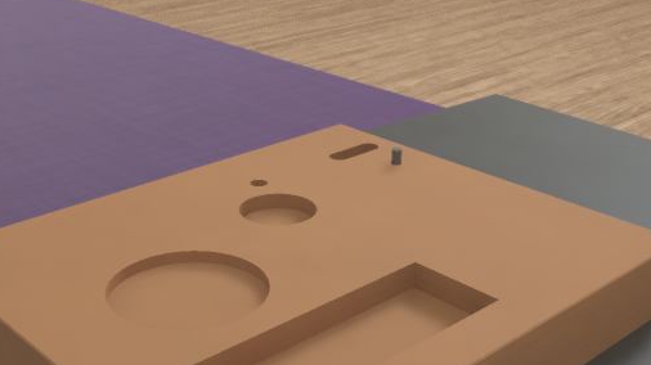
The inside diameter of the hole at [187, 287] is 5 cm.
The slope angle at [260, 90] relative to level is 0°.
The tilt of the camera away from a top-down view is 68°.
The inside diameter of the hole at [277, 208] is 3 cm.
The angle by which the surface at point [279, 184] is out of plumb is 90°.
